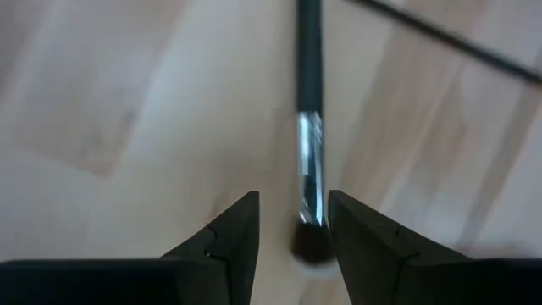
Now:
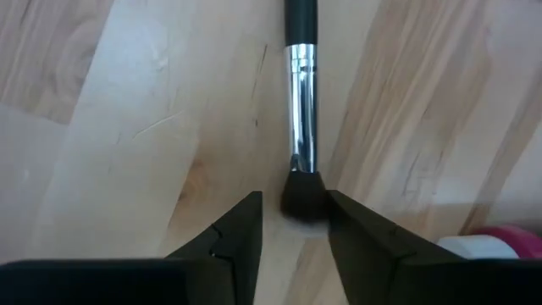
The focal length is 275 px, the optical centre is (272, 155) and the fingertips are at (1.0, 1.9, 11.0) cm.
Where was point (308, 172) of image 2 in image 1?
[317, 225]
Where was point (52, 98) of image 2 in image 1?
[98, 158]
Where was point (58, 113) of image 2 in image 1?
[102, 170]
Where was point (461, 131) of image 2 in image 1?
[443, 183]
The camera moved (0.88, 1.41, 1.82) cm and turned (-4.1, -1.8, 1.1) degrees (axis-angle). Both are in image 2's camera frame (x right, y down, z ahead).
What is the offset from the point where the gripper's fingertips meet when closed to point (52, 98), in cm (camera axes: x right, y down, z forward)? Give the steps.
In image 1: (98, 158)
Lens distortion: small
Corrected for the turn = (98, 158) rotated by (4.1, 1.8, -1.1) degrees = (110, 142)
Shift in x = 110 - 52 = 58 px
Pixels from centre = 110 - 272 = -162 px
Depth = (focal length * move right - pixels from centre * move ahead) / shift = (275 * 0.88 - (-162) * 1.82) / 58 = (242 - (-294.84)) / 58 = 536.84 / 58 = 9.3 cm
Right of the camera = (x - centre x) * depth / focal length = (52 - 272) * 9.3 / 275 = -7.4 cm
Down from the camera = (y - centre y) * depth / focal length = (98 - 155) * 9.3 / 275 = -1.9 cm
From the fingertips = (right, down, depth) - fingertips = (-7.4, -1.9, 9.3) - (1.0, 1.9, 11.0) = (-8.4, -3.8, -1.7) cm
Between the fingers? no
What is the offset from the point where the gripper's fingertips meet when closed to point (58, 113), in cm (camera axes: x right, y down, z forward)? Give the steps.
In image 1: (102, 170)
Lens distortion: small
Corrected for the turn = (102, 170) rotated by (4.1, 1.8, -1.1) degrees = (114, 153)
Shift in x = 114 - 58 = 56 px
Pixels from centre = 114 - 272 = -158 px
Depth = (focal length * move right - pixels from centre * move ahead) / shift = (275 * 0.88 - (-158) * 1.82) / 56 = (242 - (-287.56)) / 56 = 529.56 / 56 = 9.5 cm
Right of the camera = (x - centre x) * depth / focal length = (58 - 272) * 9.5 / 275 = -7.4 cm
Down from the camera = (y - centre y) * depth / focal length = (113 - 155) * 9.5 / 275 = -1.5 cm
From the fingertips = (right, down, depth) - fingertips = (-7.4, -1.5, 9.5) - (1.0, 1.9, 11.0) = (-8.4, -3.4, -1.5) cm
Between the fingers? no
